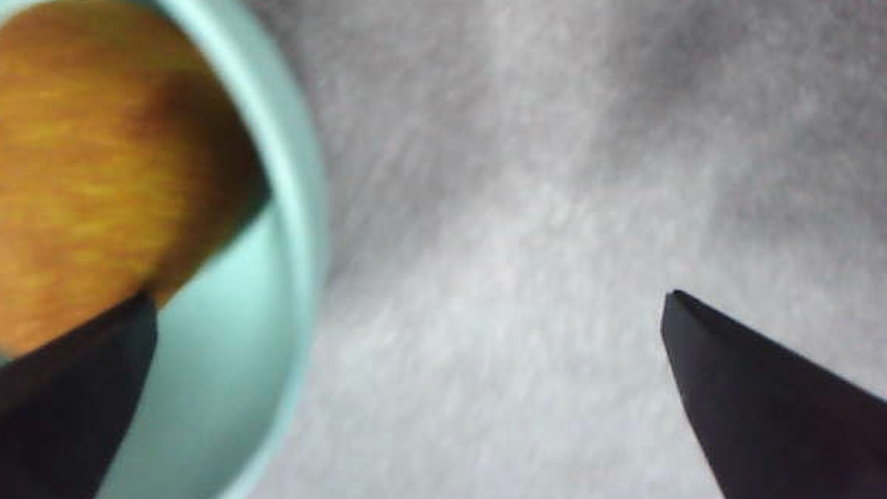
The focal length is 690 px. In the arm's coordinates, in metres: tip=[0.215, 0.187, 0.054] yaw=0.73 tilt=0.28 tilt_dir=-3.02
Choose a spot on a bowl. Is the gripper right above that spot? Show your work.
Bowl: at (298, 229)
Spot straight below the gripper: (442, 255)
Gap right in the image: about -0.011 m
Gap up in the image: about 0.024 m
Image right, in the arm's axes = (cos(yaw), sin(yaw)) = (cos(0.73), sin(0.73)) = (0.745, 0.667)
Image up, in the arm's axes = (-sin(yaw), cos(yaw)) = (-0.667, 0.745)
Move = gap right * image right + gap up * image up = -0.011 * (0.745, 0.667) + 0.024 * (-0.667, 0.745) = (-0.024, 0.011) m
Target = tip + move = (0.215, 0.187) + (-0.024, 0.011) = (0.191, 0.198) m
Length of the move = sqrt((-0.024)^2 + 0.011^2) = 0.026 m
Lined up (within 0.02 m)? 0.026 >= 0.02, so no
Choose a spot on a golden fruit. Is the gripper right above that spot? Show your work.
Golden fruit: at (66, 166)
Spot straight below the gripper: (442, 255)
Gap right in the image: about -0.051 m
Gap up in the image: about 0.028 m
Image right, in the arm's axes = (cos(yaw), sin(yaw)) = (cos(0.73), sin(0.73)) = (0.745, 0.667)
Image up, in the arm's axes = (-sin(yaw), cos(yaw)) = (-0.667, 0.745)
Move = gap right * image right + gap up * image up = -0.051 * (0.745, 0.667) + 0.028 * (-0.667, 0.745) = (-0.057, -0.013) m
Target = tip + move = (0.215, 0.187) + (-0.057, -0.013) = (0.158, 0.174) m
Length of the move = sqrt((-0.057)^2 + (-0.013)^2) = 0.058 m
Lined up (within 0.02 m)? 0.058 >= 0.02, so no
